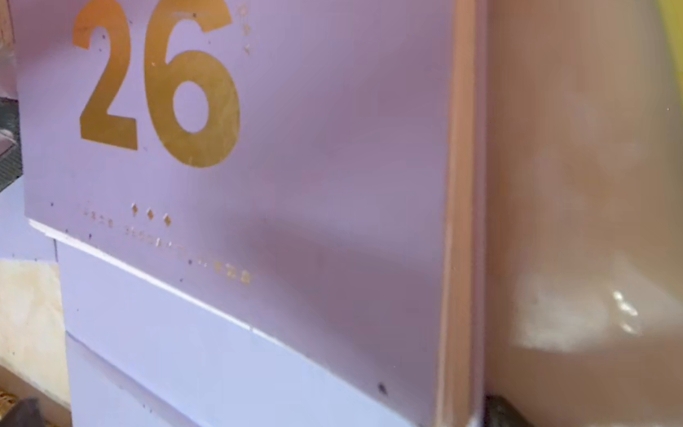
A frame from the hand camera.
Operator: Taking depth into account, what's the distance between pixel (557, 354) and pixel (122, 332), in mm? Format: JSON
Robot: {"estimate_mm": 119}
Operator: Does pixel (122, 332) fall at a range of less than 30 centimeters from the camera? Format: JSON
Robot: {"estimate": true}
